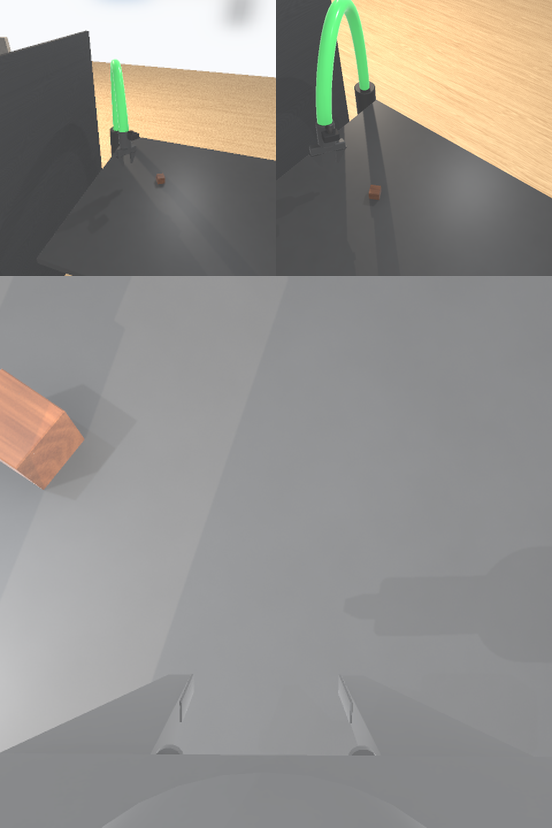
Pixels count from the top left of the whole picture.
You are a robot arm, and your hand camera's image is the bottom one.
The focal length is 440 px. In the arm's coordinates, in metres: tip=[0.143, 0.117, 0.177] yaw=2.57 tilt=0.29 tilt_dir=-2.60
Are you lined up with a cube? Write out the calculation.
Cube: pixel (19, 429)
Where the gripper would land: (241, 654)
Error right in the image: about -0.104 m
Error up in the image: about 0.103 m
Image right, in the arm's axes = (cos(yaw), sin(yaw)) = (cos(2.57), sin(2.57)) = (-0.841, 0.541)
Image up, in the arm's axes = (-sin(yaw), cos(yaw)) = (-0.541, -0.841)
Move = error right * image right + error up * image up = -0.104 * (-0.841, 0.541) + 0.103 * (-0.541, -0.841) = (0.032, -0.143) m
Target = tip + move = (0.143, 0.117) + (0.032, -0.143) = (0.175, -0.026) m
Length of the move = sqrt(0.032^2 + (-0.143)^2) = 0.147 m
Lined up (within 0.02 m)? 0.147 >= 0.02, so no
